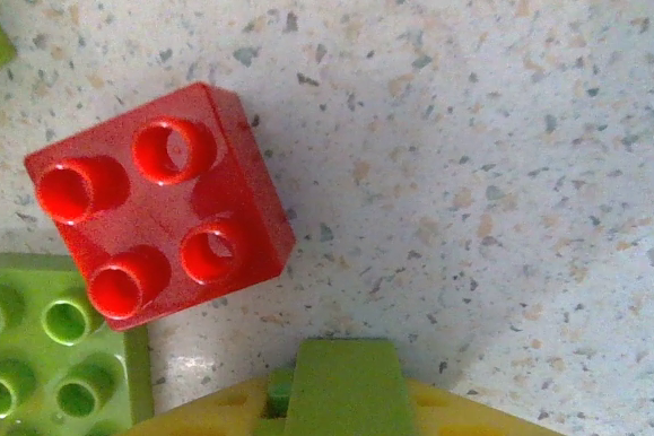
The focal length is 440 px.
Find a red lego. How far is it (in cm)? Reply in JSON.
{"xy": [159, 205], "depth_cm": 6.7}
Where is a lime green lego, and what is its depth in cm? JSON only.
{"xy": [346, 410], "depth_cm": 6.9}
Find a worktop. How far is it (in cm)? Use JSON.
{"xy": [507, 168], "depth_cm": 8.3}
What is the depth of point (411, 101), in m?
0.081
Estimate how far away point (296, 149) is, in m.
0.084
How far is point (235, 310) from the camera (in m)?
0.092
